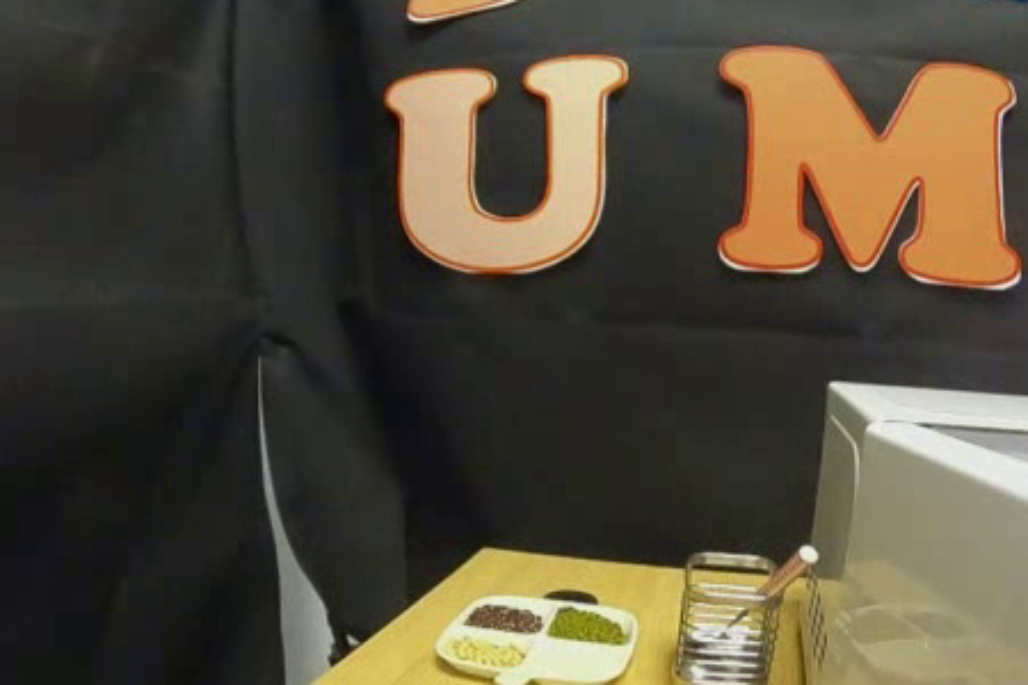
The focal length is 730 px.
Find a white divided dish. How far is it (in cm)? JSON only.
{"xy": [576, 665], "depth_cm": 54.0}
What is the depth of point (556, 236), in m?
0.841
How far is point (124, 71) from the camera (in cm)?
74.1
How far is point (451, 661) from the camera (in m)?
0.531
